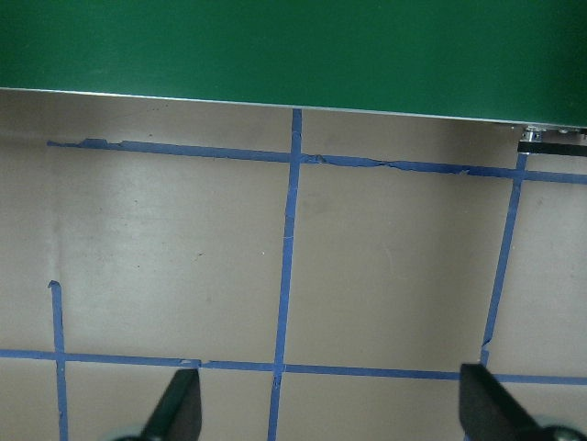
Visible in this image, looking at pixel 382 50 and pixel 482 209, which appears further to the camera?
pixel 482 209

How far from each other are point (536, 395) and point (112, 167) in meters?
0.549

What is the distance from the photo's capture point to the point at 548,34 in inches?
13.87

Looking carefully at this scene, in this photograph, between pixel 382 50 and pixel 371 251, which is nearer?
pixel 382 50

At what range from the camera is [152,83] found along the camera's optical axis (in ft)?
1.150

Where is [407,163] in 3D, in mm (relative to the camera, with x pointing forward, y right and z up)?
(444, 117, 59)

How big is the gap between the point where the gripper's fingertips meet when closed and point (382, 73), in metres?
0.271

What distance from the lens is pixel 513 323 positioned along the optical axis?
489mm

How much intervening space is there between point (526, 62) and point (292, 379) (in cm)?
39.8

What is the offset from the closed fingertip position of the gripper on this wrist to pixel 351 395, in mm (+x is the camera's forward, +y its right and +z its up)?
(342, 54, -148)

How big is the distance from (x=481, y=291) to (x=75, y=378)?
47.0 cm

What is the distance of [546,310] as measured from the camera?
48.7cm

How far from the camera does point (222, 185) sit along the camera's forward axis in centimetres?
44.2

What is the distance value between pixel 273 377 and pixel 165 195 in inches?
9.43

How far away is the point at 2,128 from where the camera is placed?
1.386 ft

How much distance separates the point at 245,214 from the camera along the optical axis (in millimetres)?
450

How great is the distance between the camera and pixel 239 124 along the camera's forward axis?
43.0cm

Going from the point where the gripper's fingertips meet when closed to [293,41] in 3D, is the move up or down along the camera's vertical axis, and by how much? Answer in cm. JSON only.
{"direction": "up", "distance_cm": 20.3}

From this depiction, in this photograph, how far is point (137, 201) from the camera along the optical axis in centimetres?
44.3

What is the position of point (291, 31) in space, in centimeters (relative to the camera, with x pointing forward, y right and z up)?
(34.6, -0.3, 15.3)

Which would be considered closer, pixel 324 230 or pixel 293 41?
pixel 293 41

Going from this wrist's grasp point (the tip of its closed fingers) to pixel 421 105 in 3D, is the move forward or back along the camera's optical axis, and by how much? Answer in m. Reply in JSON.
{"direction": "forward", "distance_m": 0.199}

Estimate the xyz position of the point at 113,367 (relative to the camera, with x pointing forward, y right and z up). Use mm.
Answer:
(483, -206, -166)

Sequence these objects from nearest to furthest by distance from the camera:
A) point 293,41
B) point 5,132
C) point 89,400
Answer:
point 293,41, point 5,132, point 89,400

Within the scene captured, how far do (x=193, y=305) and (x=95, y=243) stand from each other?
0.122 metres

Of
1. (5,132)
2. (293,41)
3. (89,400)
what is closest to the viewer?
(293,41)

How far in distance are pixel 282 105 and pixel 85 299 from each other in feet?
0.997
